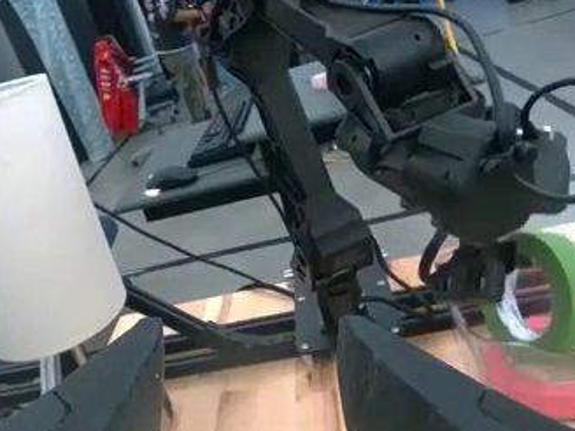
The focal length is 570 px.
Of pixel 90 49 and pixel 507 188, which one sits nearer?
pixel 507 188

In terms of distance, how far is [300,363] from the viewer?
27.45 inches

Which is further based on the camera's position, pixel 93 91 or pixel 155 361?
pixel 93 91

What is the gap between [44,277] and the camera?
50.3 centimetres

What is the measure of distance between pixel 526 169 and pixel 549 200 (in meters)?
0.028

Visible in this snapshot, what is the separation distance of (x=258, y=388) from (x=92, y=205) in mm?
292

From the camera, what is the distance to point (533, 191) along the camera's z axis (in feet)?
1.294

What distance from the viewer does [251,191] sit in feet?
3.931

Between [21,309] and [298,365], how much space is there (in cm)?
33.8

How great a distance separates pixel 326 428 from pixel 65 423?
568 millimetres

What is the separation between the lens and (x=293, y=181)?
0.643 metres

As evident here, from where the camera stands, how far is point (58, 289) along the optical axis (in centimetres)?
51.3

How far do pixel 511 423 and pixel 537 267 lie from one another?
0.512 m

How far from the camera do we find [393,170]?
16.85 inches

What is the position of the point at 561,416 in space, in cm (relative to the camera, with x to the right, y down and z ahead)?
(24.1, 17.9, 53.5)

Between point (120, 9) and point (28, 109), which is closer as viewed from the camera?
point (28, 109)

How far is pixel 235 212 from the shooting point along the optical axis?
3.486 metres

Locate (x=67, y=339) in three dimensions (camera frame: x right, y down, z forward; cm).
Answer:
(-21.4, 12.0, 52.5)

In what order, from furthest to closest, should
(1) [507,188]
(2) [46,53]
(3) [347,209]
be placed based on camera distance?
(2) [46,53] > (3) [347,209] > (1) [507,188]

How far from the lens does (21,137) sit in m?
0.469

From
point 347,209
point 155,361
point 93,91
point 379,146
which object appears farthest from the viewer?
point 93,91

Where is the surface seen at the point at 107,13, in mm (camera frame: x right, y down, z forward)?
(-1773, -1995, 5489)

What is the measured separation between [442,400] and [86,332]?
1.709 ft
